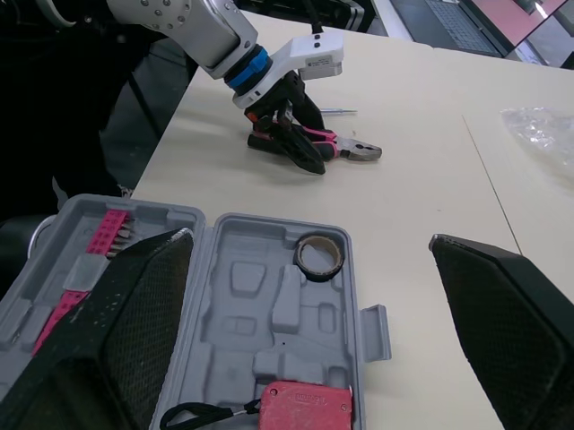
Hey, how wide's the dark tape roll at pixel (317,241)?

4.3 cm

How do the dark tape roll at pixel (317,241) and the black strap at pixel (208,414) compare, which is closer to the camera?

the black strap

